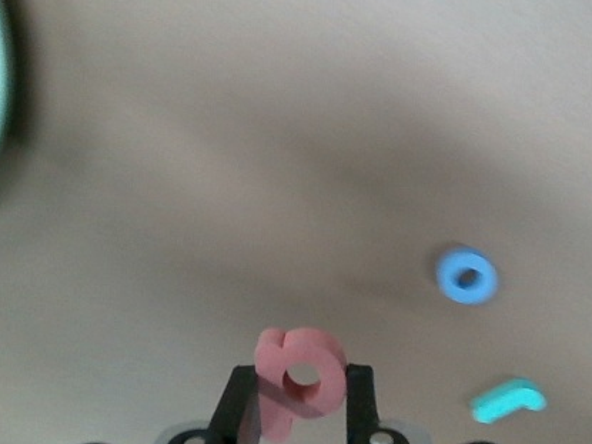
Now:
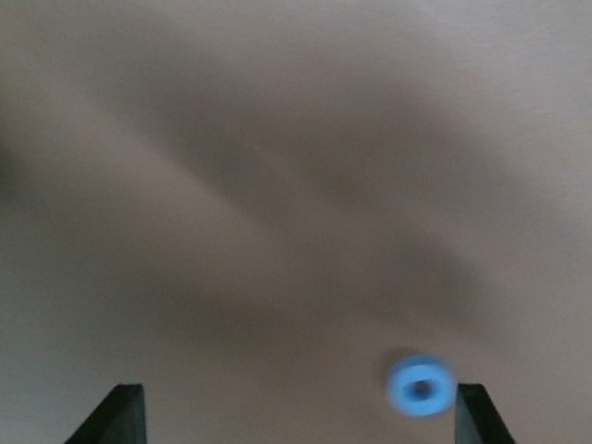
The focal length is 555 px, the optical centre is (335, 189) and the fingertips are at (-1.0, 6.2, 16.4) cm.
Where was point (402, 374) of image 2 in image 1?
[450, 263]
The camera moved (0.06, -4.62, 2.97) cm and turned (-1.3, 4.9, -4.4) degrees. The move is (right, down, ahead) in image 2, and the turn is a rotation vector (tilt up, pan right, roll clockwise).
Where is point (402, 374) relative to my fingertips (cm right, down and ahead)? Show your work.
In image 1: (450, 263)
Lens distortion: small
With the camera's turn undone = (450, 263) rotated by (1.3, -4.9, 4.4) degrees = (396, 256)
Disparity in y = 256 - 374 = -118 px
Pixels from centre = 256 - 189 = 67 px
Depth = (focal length * move down - pixels from centre * move ahead) / disparity = (555 * (-4.62) - 67 * 2.97) / (-118) = (-2564.1 - 198.99) / (-118) = -2763.09 / (-118) = 23.4 cm
Right of the camera = (x - centre x) * depth / focal length = (402 - 335) * 23.4 / 555 = 2.8 cm
Down from the camera = (y - centre y) * depth / focal length = (374 - 189) * 23.4 / 555 = 7.8 cm
Offset = (right, down, depth) - fingertips = (2.8, 7.8, 23.4) - (-1.0, 6.2, 16.4) = (3.8, 1.6, 7.0) cm
Between the fingers? no
